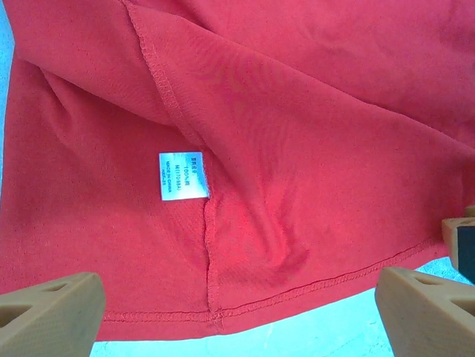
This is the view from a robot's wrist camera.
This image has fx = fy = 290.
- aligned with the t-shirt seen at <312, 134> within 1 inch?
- Nope.
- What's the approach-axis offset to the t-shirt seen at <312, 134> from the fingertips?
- Around 14.0 centimeters.
